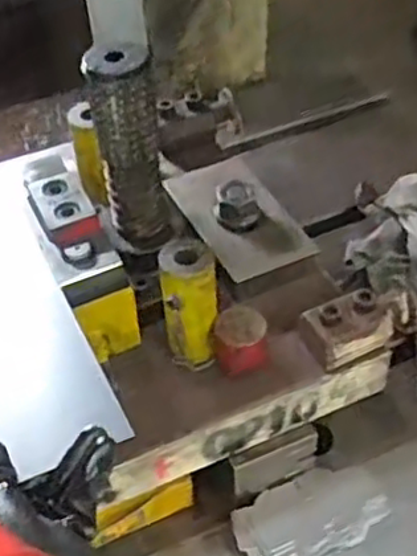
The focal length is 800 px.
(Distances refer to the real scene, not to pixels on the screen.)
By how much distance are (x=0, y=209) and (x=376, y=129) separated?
2.223ft

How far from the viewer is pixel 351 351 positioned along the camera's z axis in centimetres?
60.6

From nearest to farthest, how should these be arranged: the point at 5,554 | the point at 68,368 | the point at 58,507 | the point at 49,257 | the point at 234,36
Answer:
the point at 5,554
the point at 58,507
the point at 68,368
the point at 49,257
the point at 234,36

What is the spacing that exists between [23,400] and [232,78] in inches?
29.86

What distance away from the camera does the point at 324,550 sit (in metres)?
0.61

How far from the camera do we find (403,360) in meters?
0.79

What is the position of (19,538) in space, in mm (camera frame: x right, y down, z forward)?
(-93, 127, 380)

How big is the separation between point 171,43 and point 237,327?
0.61 m

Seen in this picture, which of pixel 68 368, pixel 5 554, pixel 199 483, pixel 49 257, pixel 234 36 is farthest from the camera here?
pixel 234 36

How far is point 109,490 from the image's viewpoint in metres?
0.58

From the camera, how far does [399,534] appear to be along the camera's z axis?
2.104ft

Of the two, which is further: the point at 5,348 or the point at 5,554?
the point at 5,348

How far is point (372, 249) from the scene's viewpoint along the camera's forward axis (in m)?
0.87

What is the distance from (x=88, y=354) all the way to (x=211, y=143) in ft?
1.22

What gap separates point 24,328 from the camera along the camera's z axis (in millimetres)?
551

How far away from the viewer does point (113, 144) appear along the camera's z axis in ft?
1.94

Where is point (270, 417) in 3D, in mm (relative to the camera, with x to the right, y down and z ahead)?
(48, 108, 605)

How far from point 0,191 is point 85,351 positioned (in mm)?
189

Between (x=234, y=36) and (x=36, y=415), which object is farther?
(x=234, y=36)

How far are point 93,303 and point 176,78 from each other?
59.1cm

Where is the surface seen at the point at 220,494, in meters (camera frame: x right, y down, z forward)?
(0.010, 0.191, 0.686)

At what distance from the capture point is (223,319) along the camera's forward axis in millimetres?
603
